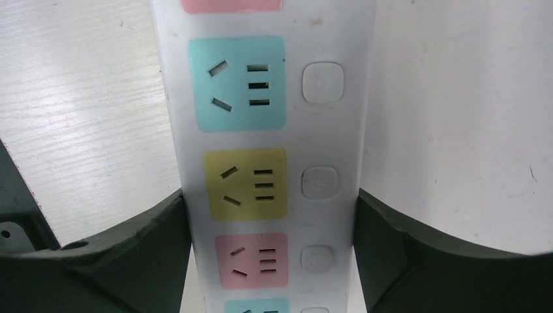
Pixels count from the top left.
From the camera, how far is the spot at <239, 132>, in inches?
4.2 in.
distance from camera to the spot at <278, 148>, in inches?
4.3 in.
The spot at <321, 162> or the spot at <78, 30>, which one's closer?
The spot at <321, 162>.
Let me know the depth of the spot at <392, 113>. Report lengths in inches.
7.0 in.
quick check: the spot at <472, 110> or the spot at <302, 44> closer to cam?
The spot at <302, 44>.
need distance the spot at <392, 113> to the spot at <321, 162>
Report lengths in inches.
3.6 in.
